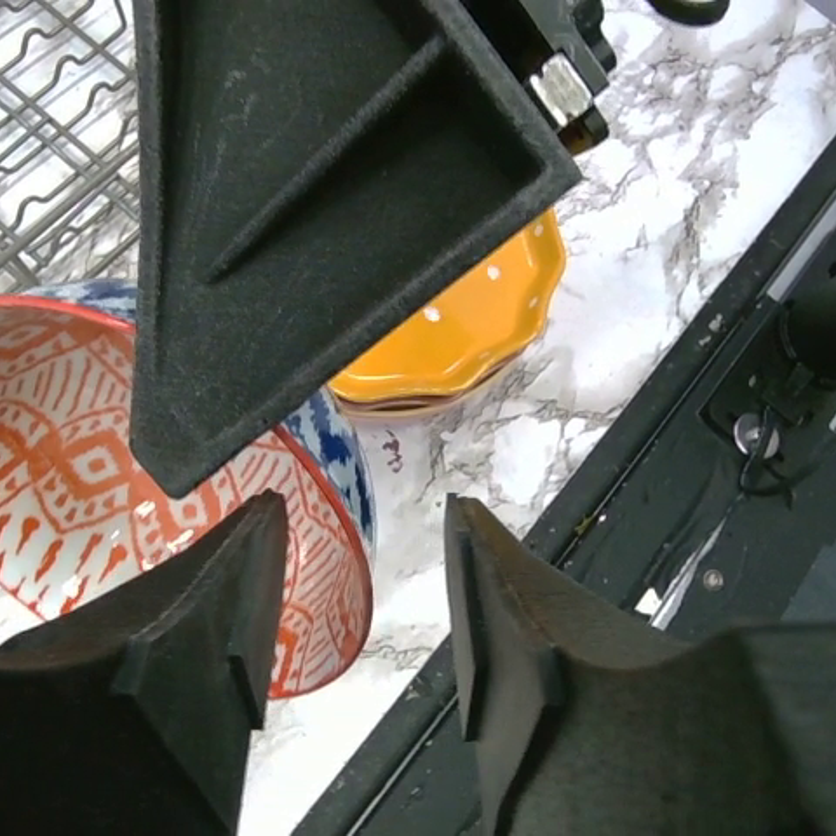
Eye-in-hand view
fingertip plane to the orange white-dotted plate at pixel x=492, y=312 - 8.1 inches.
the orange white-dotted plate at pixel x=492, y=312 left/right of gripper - Right.
